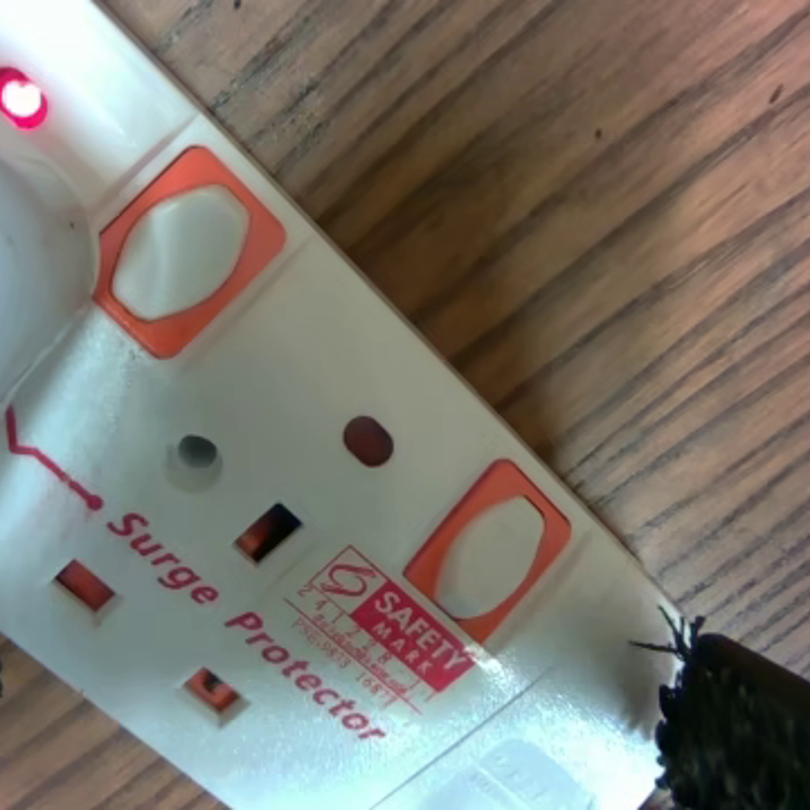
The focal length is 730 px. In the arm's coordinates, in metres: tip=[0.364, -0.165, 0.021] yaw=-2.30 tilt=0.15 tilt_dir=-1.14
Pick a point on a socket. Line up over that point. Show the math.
Socket: pixel (293, 529)
Spot straight below the gripper: (327, 665)
Offset right in the picture ~ -0.004 m
Offset up in the picture ~ 0.019 m
Picture right, in the arm's axes = (cos(yaw), sin(yaw)) = (cos(-2.30), sin(-2.30)) = (-0.666, -0.746)
Picture up, in the arm's axes = (-sin(yaw), cos(yaw)) = (0.746, -0.666)
Move = offset right * picture right + offset up * picture up = -0.004 * (-0.666, -0.746) + 0.019 * (0.746, -0.666) = (0.017, -0.010) m
New position = tip + move = (0.364, -0.165) + (0.017, -0.010) = (0.381, -0.175) m
Distance to move = sqrt(0.017**2 + (-0.010)**2) = 0.01972 m
Lined up before the move (within 0.02 m)? 0.01972 < 0.02, so yes
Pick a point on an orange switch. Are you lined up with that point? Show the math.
Orange switch: pixel (190, 250)
Spot straight below the gripper: (327, 665)
Offset right in the picture ~ -0.015 m
Offset up in the picture ~ 0.053 m
Picture right, in the arm's axes = (cos(yaw), sin(yaw)) = (cos(-2.30), sin(-2.30)) = (-0.666, -0.746)
Picture up, in the arm's axes = (-sin(yaw), cos(yaw)) = (0.746, -0.666)
Move = offset right * picture right + offset up * picture up = -0.015 * (-0.666, -0.746) + 0.053 * (0.746, -0.666) = (0.050, -0.024) m
New position = tip + move = (0.364, -0.165) + (0.050, -0.024) = (0.414, -0.189) m
Distance to move = sqrt(0.050**2 + (-0.024)**2) = 0.055 m
Lined up (within 0.02 m)? 0.055 >= 0.02, so no
